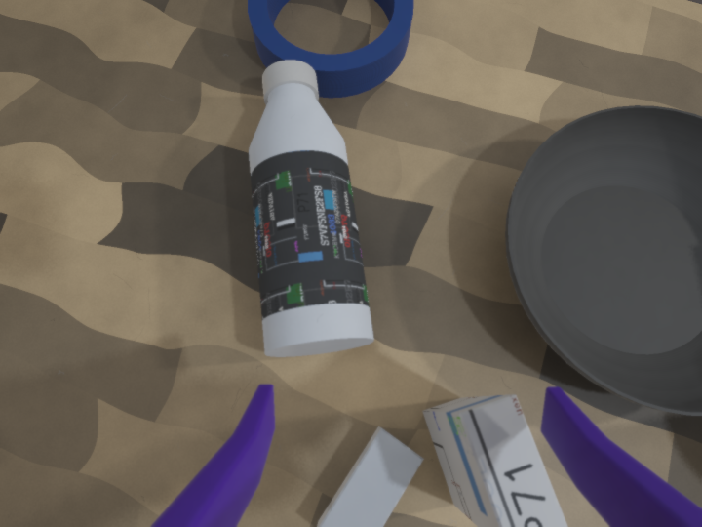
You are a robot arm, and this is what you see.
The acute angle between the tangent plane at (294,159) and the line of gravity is 88°.
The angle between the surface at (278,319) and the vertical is 51°.
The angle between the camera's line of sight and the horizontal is 73°.
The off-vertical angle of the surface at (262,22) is 90°.
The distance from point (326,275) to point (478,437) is 8.8 cm.
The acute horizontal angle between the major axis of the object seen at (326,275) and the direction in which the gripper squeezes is 82°.
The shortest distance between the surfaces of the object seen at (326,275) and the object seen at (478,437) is 4.0 cm.
